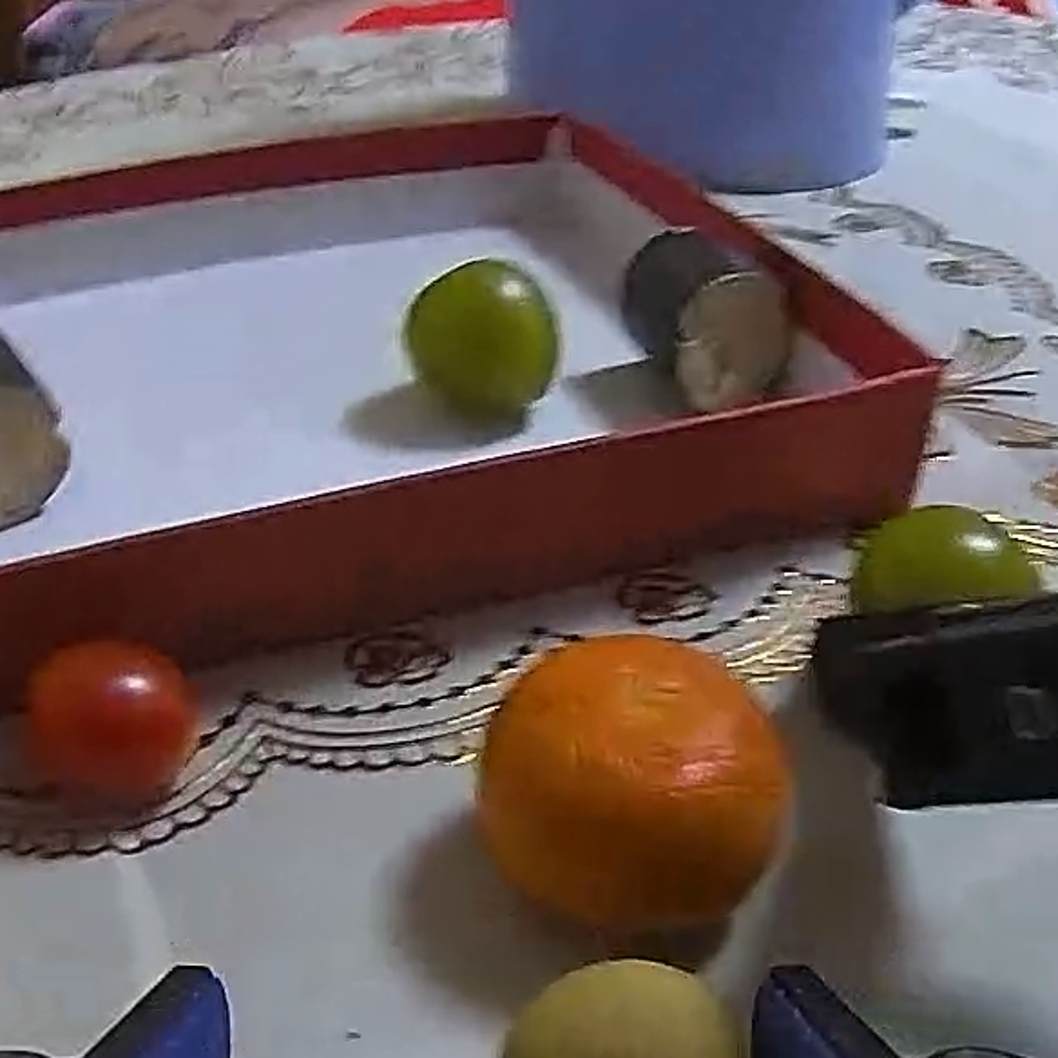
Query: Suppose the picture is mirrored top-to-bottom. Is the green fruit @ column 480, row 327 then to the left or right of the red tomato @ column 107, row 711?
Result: right
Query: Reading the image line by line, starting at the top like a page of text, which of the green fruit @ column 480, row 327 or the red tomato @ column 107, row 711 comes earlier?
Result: the green fruit
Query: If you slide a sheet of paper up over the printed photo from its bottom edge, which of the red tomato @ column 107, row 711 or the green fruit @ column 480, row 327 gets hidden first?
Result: the red tomato
